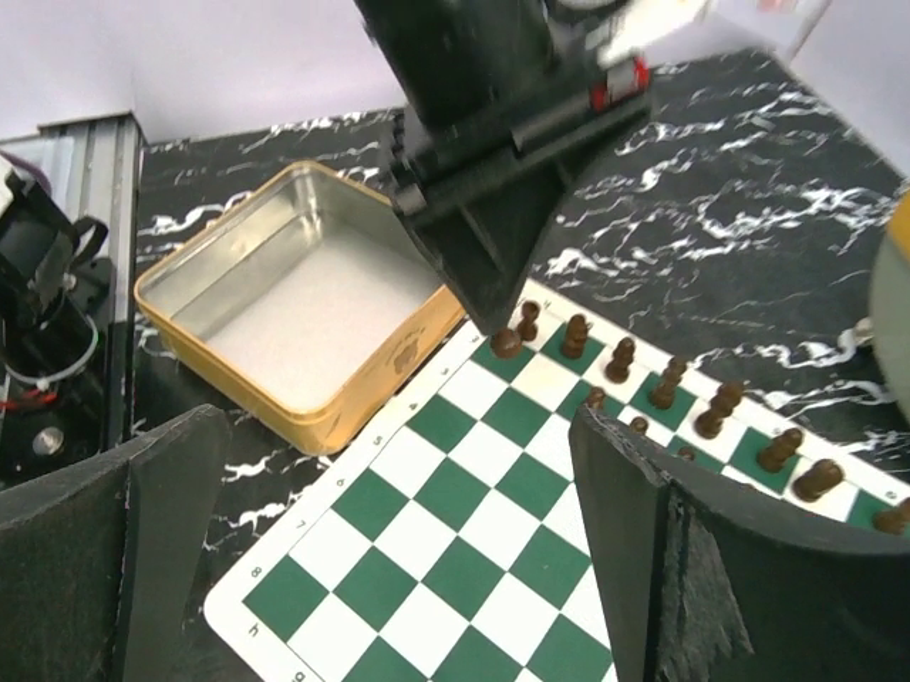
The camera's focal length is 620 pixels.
(1) Camera distance of the small pawn at pixel (x=624, y=351)?
A. 1.424 m
B. 0.419 m
C. 2.625 m
D. 0.772 m
Solution: B
(2) How far does the toppled pawn at pixel (x=730, y=394) sit to either side of the jaws?
A. 0.198 m right
B. 0.198 m left
Solution: A
(3) What is the separation between the fingertips and the board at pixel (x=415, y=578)?
A. 0.130 m
B. 0.247 m
C. 0.470 m
Solution: B
(4) Could you estimate how far the dark brown pawn at pixel (x=779, y=451) is from the fingertips of the gripper?
A. 1.503 m
B. 0.708 m
C. 0.333 m
D. 0.157 m
Solution: C
(5) In the direction the gripper is pointing, how far off is the toppled pawn at pixel (x=730, y=394)?
A. 0.085 m
B. 0.138 m
Solution: B
